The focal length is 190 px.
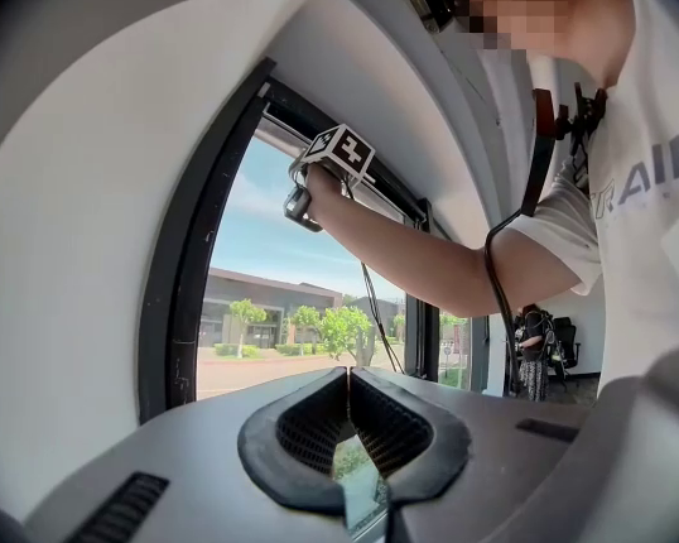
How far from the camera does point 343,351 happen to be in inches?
22.65

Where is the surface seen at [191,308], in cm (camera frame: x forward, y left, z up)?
(23.9, 21.8, -5.4)

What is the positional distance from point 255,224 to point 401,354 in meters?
0.76

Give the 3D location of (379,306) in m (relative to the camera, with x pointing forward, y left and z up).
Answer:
(0.723, -0.154, -0.135)

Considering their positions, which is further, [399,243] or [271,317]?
[271,317]

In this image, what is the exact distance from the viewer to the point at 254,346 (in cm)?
39.7

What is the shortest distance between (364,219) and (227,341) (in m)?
0.36

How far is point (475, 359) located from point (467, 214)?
6.485 ft

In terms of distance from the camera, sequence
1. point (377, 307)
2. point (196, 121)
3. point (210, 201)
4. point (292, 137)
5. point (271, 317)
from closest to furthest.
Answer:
point (196, 121) < point (210, 201) < point (271, 317) < point (292, 137) < point (377, 307)

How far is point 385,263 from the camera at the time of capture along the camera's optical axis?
26.5cm

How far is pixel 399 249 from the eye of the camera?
0.832ft

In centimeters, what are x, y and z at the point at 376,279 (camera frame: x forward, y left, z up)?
(73.2, -14.5, -3.2)

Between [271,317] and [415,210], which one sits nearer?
[271,317]

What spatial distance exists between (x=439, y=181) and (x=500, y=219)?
1113 millimetres

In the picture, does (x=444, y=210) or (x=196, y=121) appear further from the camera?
(x=444, y=210)

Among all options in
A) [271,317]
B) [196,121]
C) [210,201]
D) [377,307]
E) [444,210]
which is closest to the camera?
[196,121]

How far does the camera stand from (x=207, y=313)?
0.34 metres

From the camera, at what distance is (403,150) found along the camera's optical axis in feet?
2.17

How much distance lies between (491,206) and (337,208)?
158.9cm

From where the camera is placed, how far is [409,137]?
59.0 centimetres

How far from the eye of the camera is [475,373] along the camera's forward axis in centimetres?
195.2

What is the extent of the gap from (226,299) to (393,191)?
2.203ft

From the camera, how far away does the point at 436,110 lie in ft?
1.52
